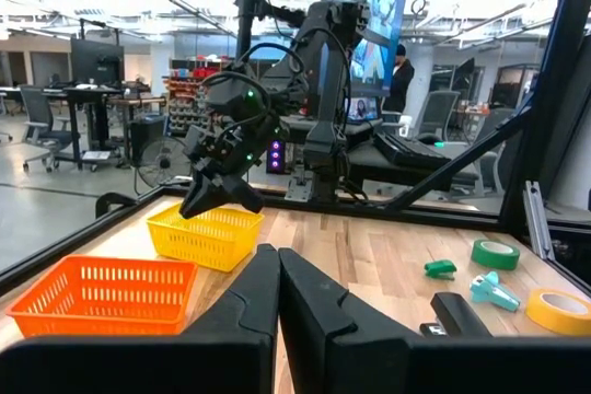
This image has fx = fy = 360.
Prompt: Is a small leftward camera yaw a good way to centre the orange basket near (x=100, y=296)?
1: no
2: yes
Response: 2: yes

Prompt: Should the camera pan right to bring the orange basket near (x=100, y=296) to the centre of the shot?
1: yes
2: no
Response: 2: no

